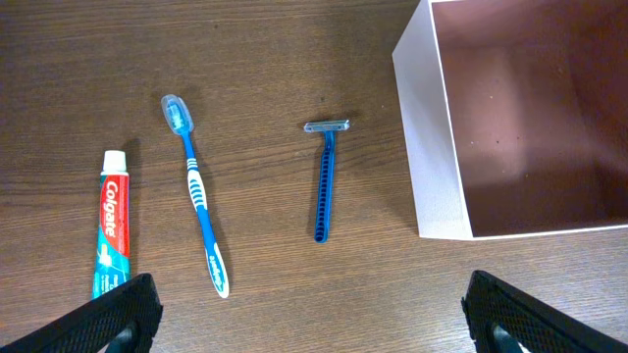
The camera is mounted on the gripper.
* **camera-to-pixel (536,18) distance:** 29.2 cm.
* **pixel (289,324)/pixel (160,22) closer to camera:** Pixel (289,324).
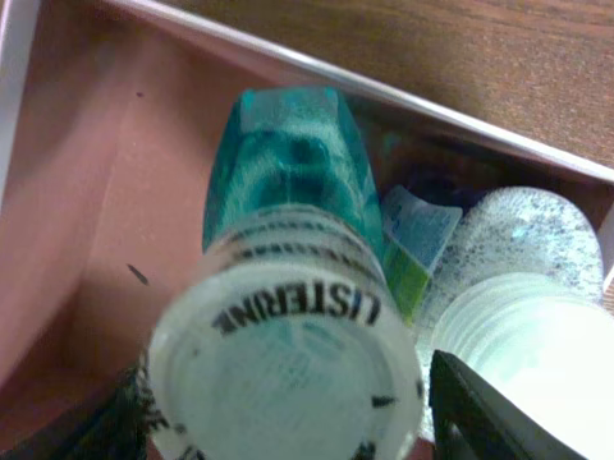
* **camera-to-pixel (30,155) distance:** 13.8 cm.
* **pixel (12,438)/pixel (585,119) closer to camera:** Pixel (12,438).
